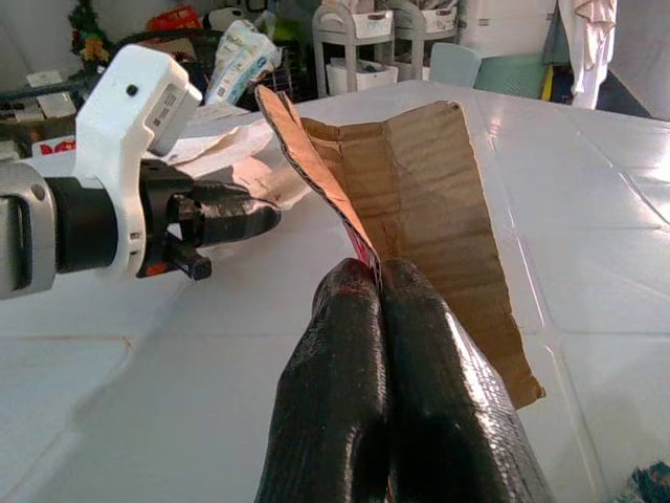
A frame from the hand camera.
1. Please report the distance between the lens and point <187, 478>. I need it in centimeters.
16.1 centimeters
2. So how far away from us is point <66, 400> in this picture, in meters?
0.198 meters
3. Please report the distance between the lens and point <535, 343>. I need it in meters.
0.217 meters
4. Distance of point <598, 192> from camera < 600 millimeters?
yes
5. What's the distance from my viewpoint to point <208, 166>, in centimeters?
44.0 centimeters
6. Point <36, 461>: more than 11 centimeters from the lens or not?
yes
